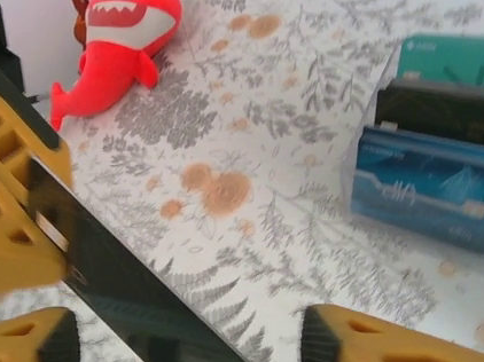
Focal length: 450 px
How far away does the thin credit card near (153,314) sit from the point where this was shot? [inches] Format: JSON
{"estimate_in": 4.8}
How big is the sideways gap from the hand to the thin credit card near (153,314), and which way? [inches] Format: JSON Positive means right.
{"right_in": -0.4}
